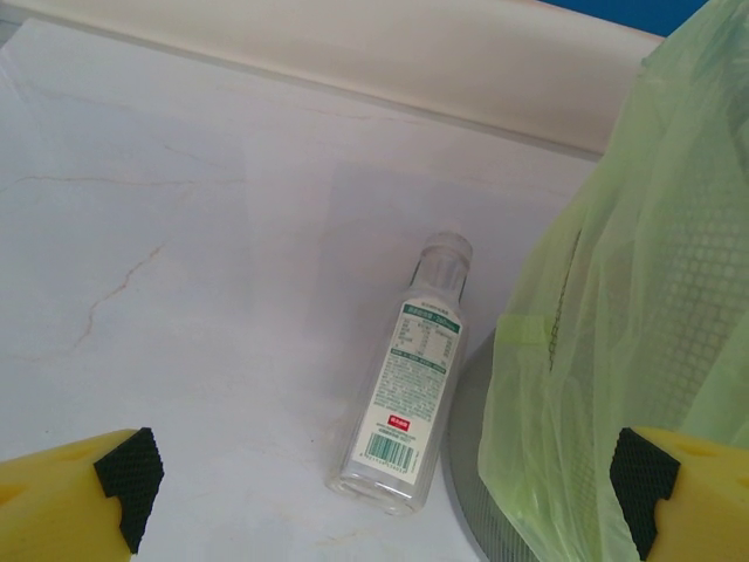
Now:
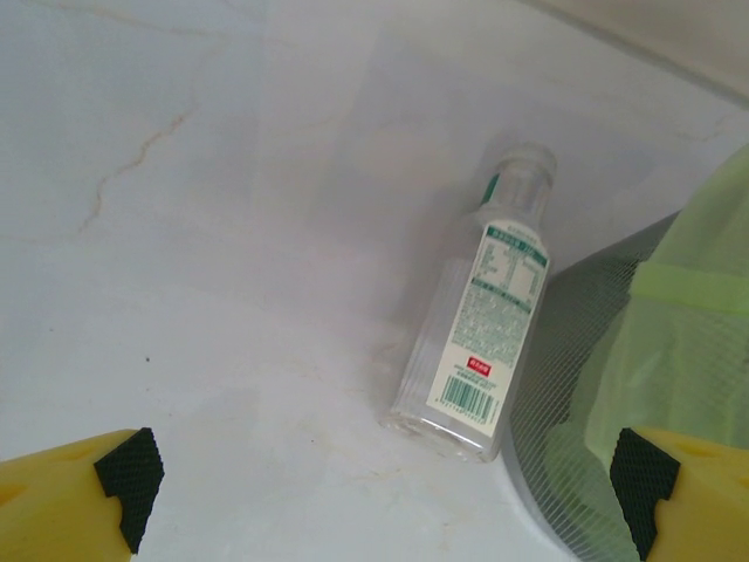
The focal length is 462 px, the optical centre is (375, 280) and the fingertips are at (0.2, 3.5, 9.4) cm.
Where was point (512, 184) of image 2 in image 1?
[432, 268]
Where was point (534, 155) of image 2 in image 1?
[449, 241]
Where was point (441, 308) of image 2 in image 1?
[370, 377]
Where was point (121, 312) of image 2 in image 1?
[106, 412]
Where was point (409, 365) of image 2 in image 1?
[348, 431]
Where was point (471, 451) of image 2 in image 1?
[397, 499]
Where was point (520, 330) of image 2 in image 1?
[436, 389]
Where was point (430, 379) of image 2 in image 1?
[355, 438]
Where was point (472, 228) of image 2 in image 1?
[397, 308]
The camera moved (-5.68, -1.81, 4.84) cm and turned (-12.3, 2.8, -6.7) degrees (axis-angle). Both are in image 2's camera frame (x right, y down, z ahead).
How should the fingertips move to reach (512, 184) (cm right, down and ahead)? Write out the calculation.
In image 1: (432, 268)
Lens distortion: small
Corrected for the turn = (432, 268) rotated by (12.3, -2.8, 6.7) degrees = (417, 173)
Parallax in x = 417 - 512 = -95 px
Pixels from centre = 417 - 375 = 42 px
Depth = (focal length * move right - pixels from centre * move ahead) / parallax = (462 * (-5.68) - 42 * 4.84) / (-95) = (-2624.16 - 203.28) / (-95) = -2827.44 / (-95) = 29.8 cm
Right of the camera = (x - centre x) * depth / focal length = (512 - 375) * 29.8 / 462 = 8.8 cm
Down from the camera = (y - centre y) * depth / focal length = (184 - 280) * 29.8 / 462 = -6.2 cm
From the fingertips = (right, down, depth) - fingertips = (8.8, -6.2, 29.8) - (0.2, 3.5, 9.4) = (8.6, -9.7, 20.4) cm
Between the fingers? no
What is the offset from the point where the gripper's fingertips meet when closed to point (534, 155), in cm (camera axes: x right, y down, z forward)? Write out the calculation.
In image 1: (449, 241)
Lens distortion: small
Corrected for the turn = (449, 241) rotated by (12.3, -2.8, 6.7) degrees = (439, 147)
Parallax in x = 439 - 534 = -95 px
Pixels from centre = 439 - 375 = 64 px
Depth = (focal length * move right - pixels from centre * move ahead) / parallax = (462 * (-5.68) - 64 * 4.84) / (-95) = (-2624.16 - 309.76) / (-95) = -2933.92 / (-95) = 30.9 cm
Right of the camera = (x - centre x) * depth / focal length = (534 - 375) * 30.9 / 462 = 10.6 cm
Down from the camera = (y - centre y) * depth / focal length = (155 - 280) * 30.9 / 462 = -8.4 cm
From the fingertips = (right, down, depth) - fingertips = (10.6, -8.4, 30.9) - (0.2, 3.5, 9.4) = (10.4, -11.9, 21.5) cm
Between the fingers? no
